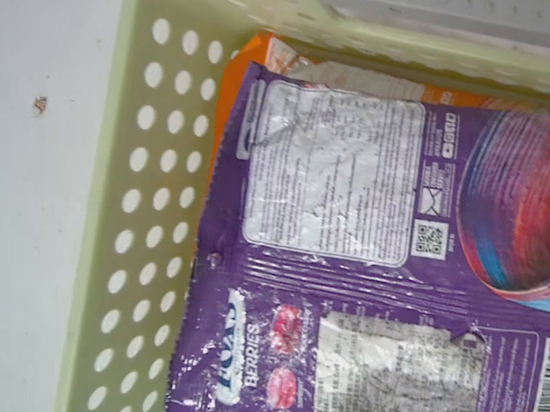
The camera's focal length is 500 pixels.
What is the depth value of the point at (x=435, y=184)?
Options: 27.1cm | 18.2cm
18.2cm

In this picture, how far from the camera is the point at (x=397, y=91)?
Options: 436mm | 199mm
199mm

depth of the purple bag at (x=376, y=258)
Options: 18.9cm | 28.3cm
18.9cm

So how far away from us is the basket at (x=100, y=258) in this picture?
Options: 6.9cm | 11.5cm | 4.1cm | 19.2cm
19.2cm

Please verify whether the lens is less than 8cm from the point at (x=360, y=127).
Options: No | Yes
No

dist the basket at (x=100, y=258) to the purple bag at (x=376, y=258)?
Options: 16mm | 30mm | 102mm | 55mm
102mm

